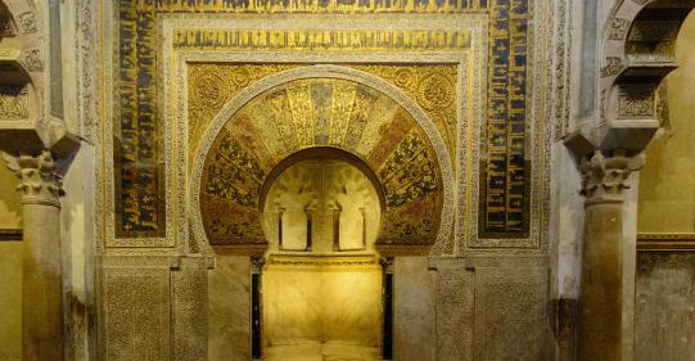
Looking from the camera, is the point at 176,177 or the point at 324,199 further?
the point at 324,199

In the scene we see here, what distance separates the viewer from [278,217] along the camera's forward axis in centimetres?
667

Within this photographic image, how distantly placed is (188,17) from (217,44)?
0.37 meters

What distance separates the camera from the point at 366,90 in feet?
14.8

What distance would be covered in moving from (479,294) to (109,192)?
3533 millimetres

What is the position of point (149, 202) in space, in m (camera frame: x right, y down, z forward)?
(-1.84, 0.20, 4.52)

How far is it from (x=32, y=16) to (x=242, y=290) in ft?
9.29

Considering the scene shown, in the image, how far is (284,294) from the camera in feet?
22.1

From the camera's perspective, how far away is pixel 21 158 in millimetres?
3832

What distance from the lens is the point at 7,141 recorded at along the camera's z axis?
3.77 meters

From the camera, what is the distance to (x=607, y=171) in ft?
13.0

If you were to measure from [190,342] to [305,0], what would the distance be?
332 cm

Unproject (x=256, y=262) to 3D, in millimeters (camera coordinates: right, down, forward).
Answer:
(-853, 763, 4599)

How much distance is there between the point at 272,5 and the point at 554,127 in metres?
2.80

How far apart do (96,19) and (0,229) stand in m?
2.11

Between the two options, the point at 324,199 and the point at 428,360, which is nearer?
the point at 428,360

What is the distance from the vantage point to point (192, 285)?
4532mm

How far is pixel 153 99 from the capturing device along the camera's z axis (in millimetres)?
4462

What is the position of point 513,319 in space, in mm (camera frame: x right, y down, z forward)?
(1511, 1260, 4572)

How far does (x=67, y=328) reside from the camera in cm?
431
